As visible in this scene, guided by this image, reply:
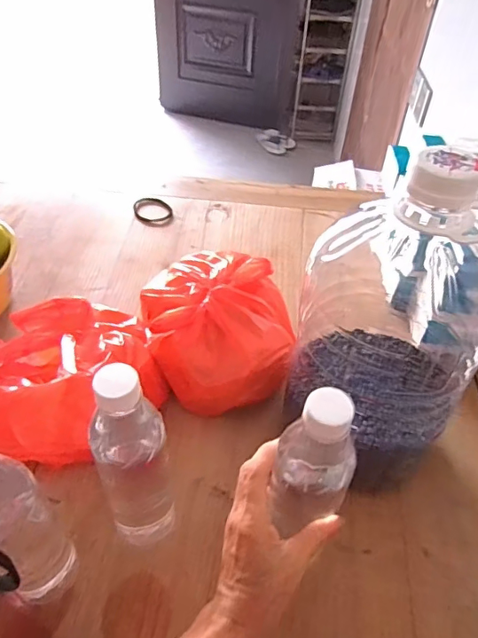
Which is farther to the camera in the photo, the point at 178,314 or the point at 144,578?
the point at 178,314

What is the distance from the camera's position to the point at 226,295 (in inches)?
23.06

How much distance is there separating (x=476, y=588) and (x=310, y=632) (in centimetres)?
16.5

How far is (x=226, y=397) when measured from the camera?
0.573 m

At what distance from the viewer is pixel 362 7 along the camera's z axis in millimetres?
2347

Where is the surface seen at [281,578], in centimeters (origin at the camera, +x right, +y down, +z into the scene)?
(3.1, 19.1, 36.9)

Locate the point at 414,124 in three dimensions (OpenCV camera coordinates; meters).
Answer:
(0.450, -0.499, 1.328)

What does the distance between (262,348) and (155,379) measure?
0.131 m

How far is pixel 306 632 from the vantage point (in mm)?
441

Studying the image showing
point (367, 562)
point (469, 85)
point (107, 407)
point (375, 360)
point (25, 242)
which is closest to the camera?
point (107, 407)

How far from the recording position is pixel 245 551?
0.368 meters

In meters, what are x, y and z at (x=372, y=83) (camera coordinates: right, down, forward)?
(0.480, -0.850, 1.868)

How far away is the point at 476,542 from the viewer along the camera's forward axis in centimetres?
50.5

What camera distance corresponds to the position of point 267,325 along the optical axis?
584mm

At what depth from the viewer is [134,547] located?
1.586 feet

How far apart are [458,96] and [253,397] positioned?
121.2cm

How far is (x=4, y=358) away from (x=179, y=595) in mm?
312

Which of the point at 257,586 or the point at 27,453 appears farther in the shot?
the point at 27,453

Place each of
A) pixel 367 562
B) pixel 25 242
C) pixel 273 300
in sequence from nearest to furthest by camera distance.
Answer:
pixel 367 562
pixel 273 300
pixel 25 242

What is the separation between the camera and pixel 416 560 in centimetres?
49.5

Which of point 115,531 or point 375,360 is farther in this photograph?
point 375,360

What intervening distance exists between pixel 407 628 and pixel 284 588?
16.2 cm

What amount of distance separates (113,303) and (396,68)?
4.207 feet
